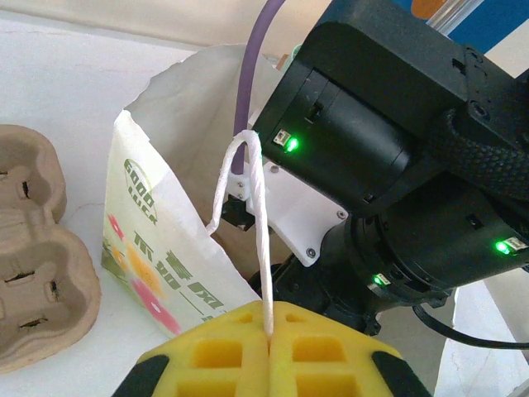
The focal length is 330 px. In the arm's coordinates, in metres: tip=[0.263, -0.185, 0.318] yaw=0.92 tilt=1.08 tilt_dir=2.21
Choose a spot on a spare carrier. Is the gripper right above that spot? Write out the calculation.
Spare carrier: pixel (33, 248)
Spot straight below the gripper: (131, 378)
Error right in the picture ~ -0.108 m
Error up in the picture ~ 0.092 m
Picture right, in the arm's axes = (cos(yaw), sin(yaw)) = (cos(0.92), sin(0.92)) = (0.606, 0.796)
Picture up, in the arm's axes = (-sin(yaw), cos(yaw)) = (-0.796, 0.606)
Move = error right * picture right + error up * picture up = -0.108 * (0.606, 0.796) + 0.092 * (-0.796, 0.606) = (-0.139, -0.030) m
New position = tip + move = (0.263, -0.185) + (-0.139, -0.030) = (0.124, -0.215) m
Distance to move = sqrt((-0.139)**2 + (-0.030)**2) = 0.142 m
Lined up (within 0.02 m)? 0.142 >= 0.02, so no
